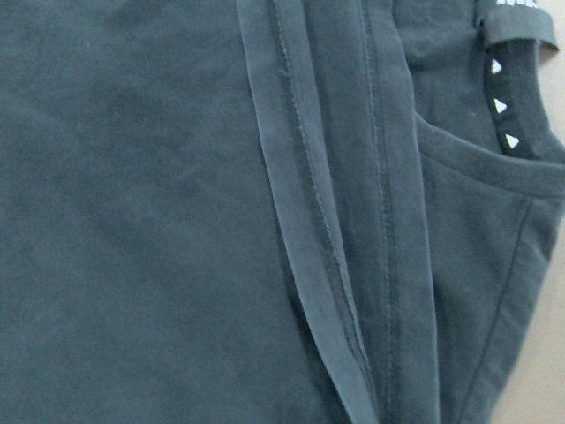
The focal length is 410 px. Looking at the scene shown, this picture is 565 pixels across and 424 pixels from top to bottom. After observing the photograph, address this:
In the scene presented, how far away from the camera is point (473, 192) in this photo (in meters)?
0.197

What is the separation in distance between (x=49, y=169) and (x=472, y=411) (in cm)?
23.2

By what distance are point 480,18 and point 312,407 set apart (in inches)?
8.10

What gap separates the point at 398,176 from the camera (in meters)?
0.197

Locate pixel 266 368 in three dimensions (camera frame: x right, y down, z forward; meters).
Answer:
(-0.008, 0.072, 0.186)

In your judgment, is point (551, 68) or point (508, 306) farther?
point (551, 68)

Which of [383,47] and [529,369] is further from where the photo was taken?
[383,47]

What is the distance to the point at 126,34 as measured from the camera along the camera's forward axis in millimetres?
219

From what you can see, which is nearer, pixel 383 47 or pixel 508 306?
pixel 508 306

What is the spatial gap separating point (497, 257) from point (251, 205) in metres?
0.120

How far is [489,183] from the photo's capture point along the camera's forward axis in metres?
0.195

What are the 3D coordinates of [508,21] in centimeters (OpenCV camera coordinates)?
(10.8, -9.1, 19.6)

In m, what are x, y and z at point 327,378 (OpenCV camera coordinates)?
(0.020, 0.077, 0.186)

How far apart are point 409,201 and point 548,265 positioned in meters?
0.072

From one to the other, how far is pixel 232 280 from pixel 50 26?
0.558 feet

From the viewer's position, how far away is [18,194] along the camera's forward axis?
0.665ft

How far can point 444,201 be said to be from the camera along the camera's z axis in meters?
0.199

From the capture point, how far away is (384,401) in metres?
0.184

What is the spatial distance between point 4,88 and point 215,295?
15.6cm

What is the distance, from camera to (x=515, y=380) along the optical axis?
7.46 inches

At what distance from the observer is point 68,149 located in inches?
8.14
